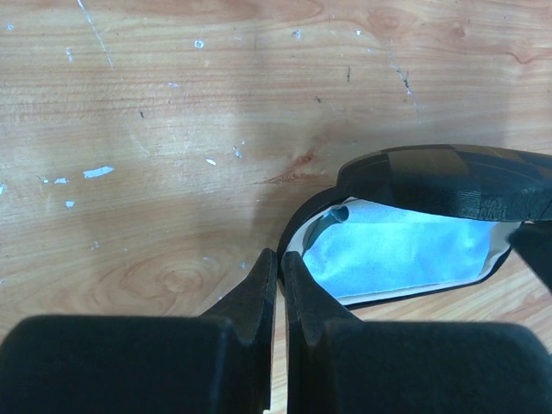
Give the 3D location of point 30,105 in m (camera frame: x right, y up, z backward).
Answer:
(-0.071, 0.029, -0.109)

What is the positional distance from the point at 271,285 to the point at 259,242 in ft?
0.172

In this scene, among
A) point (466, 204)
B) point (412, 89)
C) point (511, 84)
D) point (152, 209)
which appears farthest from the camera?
point (511, 84)

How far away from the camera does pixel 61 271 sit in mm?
123

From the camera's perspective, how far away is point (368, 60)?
0.161 meters

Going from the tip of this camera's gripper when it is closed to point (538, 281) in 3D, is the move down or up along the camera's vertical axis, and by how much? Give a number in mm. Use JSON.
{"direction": "down", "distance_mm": 39}

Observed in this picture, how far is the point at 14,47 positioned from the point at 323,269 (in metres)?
0.133

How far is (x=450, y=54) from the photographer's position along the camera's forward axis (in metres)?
0.183

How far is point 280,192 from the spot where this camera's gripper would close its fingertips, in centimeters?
2.7

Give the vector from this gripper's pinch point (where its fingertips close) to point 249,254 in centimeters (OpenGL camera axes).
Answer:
(-1.4, 0.1, -0.6)

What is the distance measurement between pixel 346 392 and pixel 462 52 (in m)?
0.203

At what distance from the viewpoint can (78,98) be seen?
4.49 inches

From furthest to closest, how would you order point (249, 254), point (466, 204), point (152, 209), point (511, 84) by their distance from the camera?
point (511, 84) → point (249, 254) → point (152, 209) → point (466, 204)

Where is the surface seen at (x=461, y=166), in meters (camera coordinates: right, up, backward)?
(0.058, 0.013, -0.114)

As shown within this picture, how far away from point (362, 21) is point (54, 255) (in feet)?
0.481

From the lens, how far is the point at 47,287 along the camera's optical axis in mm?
122

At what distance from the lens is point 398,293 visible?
0.189 m

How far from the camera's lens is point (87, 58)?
11.3 centimetres

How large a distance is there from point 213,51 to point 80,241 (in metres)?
0.078

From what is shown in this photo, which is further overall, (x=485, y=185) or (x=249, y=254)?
(x=249, y=254)

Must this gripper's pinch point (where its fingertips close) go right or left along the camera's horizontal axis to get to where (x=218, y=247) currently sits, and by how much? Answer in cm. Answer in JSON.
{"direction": "left", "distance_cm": 2.5}

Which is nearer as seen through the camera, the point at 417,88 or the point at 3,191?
the point at 3,191

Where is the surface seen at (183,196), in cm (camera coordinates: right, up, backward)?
(-3.4, 0.4, -13.6)

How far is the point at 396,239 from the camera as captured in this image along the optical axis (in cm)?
17.8

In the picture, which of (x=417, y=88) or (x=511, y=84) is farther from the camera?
(x=511, y=84)

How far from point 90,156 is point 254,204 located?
6.1 centimetres

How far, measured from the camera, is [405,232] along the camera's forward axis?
17.9cm
